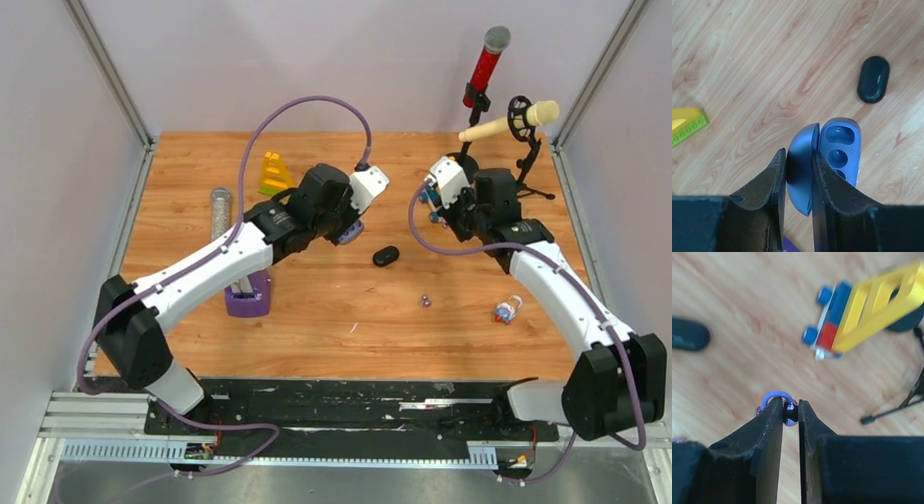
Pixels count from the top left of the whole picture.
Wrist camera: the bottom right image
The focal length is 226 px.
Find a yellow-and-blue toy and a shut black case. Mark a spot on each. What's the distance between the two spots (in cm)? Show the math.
Yellow-and-blue toy: at (865, 312), depth ~ 24.3 cm
Shut black case: at (679, 334), depth ~ 25.9 cm
Gap across the image ~ 21.0 cm
Depth gap = 25.9 - 24.3 = 1.6 cm
Straight-line distance = sqrt(gap across the image**2 + depth gap**2) = sqrt(21.0**2 + 1.6**2) = 21.1 cm
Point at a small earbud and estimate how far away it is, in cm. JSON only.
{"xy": [790, 412], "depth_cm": 13.8}
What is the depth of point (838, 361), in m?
0.35
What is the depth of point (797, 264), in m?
0.33
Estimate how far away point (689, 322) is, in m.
0.27
